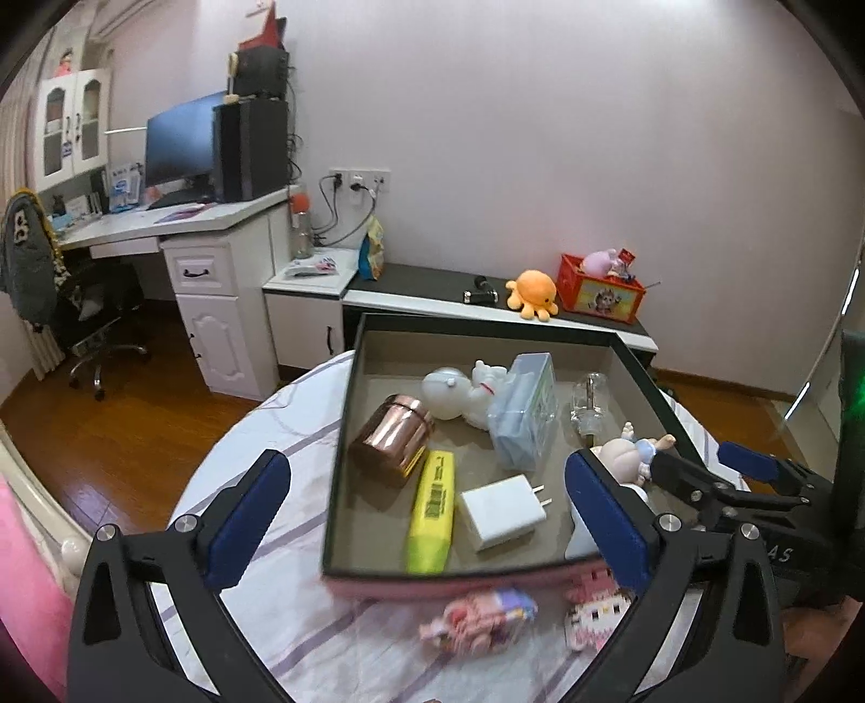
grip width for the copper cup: 45 mm.
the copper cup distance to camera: 203 mm.
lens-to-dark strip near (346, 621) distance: 146 mm.
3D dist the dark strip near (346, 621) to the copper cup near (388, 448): 116 mm.
